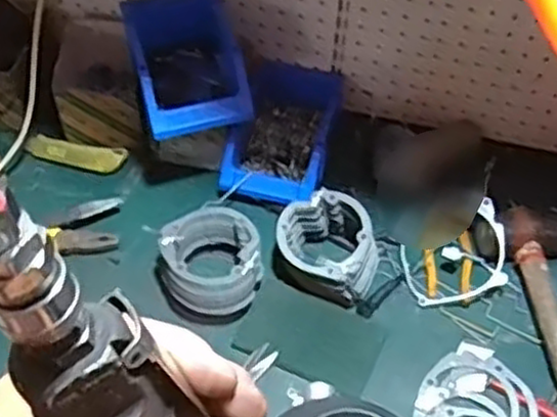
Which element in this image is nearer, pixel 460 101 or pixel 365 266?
pixel 365 266

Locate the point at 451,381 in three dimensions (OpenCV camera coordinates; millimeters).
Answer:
(180, 181, 800)

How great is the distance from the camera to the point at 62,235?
2.900 ft

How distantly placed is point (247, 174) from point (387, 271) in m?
0.201

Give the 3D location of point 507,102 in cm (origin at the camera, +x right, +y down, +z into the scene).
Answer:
(27.5, -12.7, 92.4)

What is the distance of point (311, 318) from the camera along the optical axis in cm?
83.6

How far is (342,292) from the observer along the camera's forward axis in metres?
0.809

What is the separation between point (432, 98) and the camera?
3.147ft

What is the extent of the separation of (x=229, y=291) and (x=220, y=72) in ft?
0.917

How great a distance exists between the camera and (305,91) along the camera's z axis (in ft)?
3.233

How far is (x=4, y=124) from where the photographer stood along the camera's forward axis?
0.973 meters

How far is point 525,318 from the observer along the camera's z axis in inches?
33.28

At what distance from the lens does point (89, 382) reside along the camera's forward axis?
0.224 meters

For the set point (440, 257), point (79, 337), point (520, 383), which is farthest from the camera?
point (440, 257)

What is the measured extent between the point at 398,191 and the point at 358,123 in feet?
0.354

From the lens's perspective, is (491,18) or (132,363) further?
(491,18)

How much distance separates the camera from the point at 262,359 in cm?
80.4

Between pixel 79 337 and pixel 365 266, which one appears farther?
pixel 365 266

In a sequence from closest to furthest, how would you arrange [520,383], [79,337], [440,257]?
[79,337]
[520,383]
[440,257]

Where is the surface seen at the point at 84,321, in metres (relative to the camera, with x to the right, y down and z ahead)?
(-0.057, 0.033, 0.224)

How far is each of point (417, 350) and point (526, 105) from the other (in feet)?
1.087

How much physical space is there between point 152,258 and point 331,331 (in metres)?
0.225

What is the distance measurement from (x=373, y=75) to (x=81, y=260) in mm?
423
